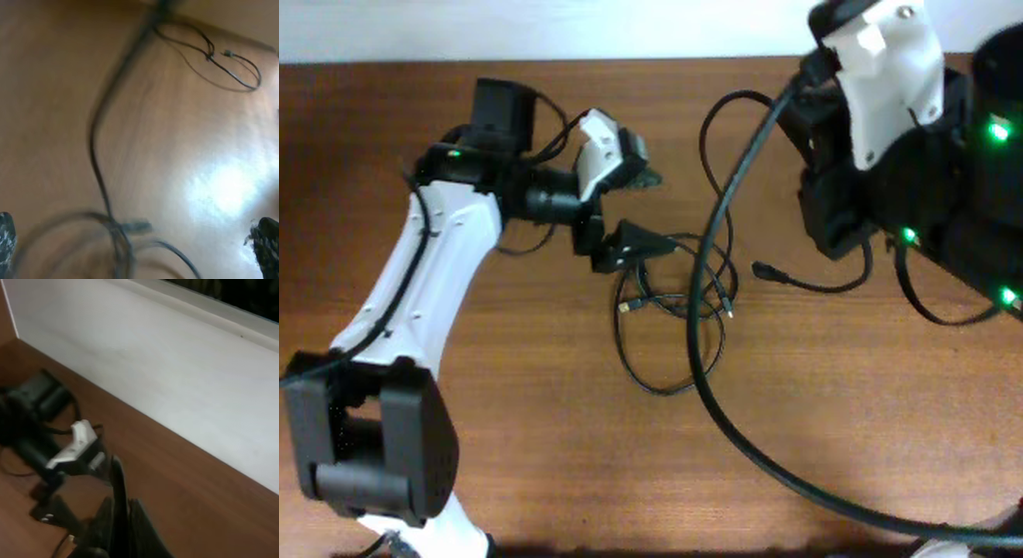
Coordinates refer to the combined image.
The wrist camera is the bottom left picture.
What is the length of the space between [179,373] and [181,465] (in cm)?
26.1

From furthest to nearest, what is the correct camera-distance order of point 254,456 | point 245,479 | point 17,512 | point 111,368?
point 111,368 → point 245,479 → point 254,456 → point 17,512

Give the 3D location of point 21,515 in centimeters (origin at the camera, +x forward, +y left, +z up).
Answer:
(58.0, 28.0, -22.9)

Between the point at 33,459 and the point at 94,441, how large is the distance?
0.091m

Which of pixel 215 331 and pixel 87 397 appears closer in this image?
pixel 215 331

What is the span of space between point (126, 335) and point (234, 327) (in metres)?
0.284

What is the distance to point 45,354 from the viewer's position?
3.206 feet

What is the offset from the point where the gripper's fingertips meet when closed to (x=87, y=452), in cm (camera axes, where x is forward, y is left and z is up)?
(22.4, 6.0, -0.8)

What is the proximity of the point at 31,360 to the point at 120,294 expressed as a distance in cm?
49.9

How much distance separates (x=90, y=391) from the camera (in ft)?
2.875

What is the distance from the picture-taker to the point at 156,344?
2.127 ft

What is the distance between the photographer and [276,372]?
52.0cm

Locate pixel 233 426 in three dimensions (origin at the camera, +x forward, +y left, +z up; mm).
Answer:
(661, -240, -19)

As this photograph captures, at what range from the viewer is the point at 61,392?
0.360 metres

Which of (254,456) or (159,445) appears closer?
(254,456)

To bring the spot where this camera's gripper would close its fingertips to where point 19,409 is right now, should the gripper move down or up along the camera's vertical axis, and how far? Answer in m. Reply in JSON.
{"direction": "up", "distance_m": 0.047}

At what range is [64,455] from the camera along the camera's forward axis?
1.086ft

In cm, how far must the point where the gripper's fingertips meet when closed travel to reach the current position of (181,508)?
59.6

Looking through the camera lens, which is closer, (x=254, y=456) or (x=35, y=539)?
(x=35, y=539)

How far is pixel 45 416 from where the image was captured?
0.355 meters

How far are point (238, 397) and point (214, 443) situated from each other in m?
0.178

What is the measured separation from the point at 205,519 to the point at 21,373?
77.1 centimetres

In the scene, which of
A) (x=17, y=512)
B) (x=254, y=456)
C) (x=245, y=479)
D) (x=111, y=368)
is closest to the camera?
(x=17, y=512)

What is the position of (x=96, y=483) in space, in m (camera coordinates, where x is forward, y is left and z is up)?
(0.657, 0.114, -0.172)

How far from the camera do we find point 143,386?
2.504ft

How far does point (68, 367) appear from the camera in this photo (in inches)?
37.07

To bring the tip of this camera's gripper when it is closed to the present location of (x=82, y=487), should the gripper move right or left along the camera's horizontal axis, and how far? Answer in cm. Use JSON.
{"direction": "left", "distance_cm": 14.3}
